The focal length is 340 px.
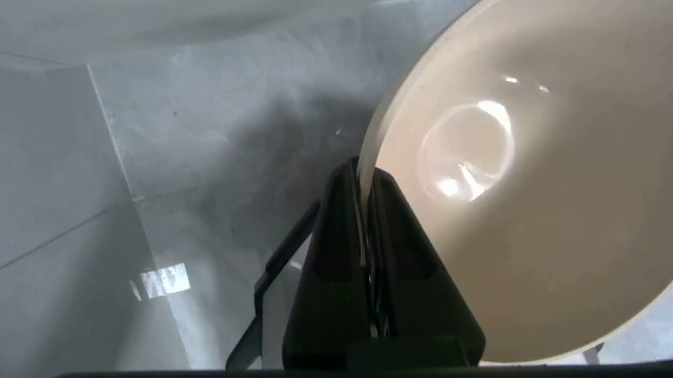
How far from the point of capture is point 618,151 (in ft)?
0.473

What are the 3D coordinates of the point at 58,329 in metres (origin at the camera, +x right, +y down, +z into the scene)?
(-0.321, 0.156, 0.386)

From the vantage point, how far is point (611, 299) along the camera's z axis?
0.451 feet

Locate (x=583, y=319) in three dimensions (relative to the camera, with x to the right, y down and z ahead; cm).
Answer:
(9.8, 5.0, 13.4)

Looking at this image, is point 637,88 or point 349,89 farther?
point 349,89

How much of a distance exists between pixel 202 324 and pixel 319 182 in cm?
40.2

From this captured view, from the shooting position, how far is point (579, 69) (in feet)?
0.451

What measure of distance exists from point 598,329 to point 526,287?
28mm

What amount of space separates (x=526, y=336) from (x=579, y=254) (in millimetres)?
46

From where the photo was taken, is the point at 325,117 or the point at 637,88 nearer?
the point at 637,88

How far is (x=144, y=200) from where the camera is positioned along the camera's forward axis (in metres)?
0.610

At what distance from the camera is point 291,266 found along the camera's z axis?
43.5 centimetres

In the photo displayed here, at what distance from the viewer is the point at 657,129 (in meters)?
0.134

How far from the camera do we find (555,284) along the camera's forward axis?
145 millimetres

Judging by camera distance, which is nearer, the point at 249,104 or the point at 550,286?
the point at 550,286

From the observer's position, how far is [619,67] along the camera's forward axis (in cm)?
13.2

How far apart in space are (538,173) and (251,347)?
0.462 m

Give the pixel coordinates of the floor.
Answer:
(85, 210)
